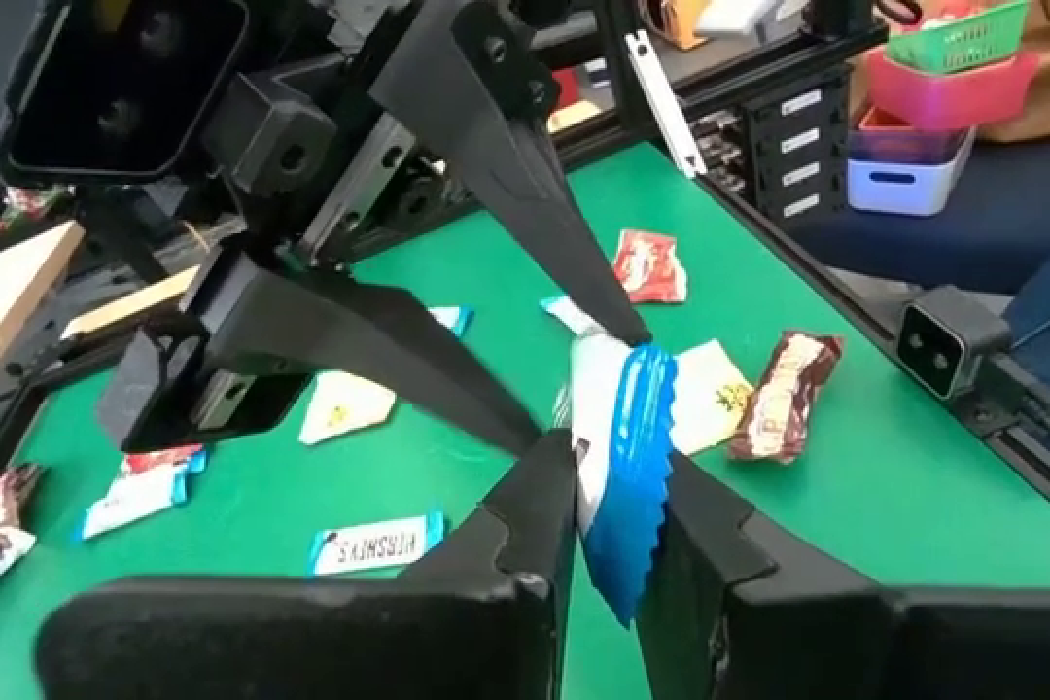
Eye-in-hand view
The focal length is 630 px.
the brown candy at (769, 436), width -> 3.0 cm
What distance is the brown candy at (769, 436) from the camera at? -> 33.8 cm
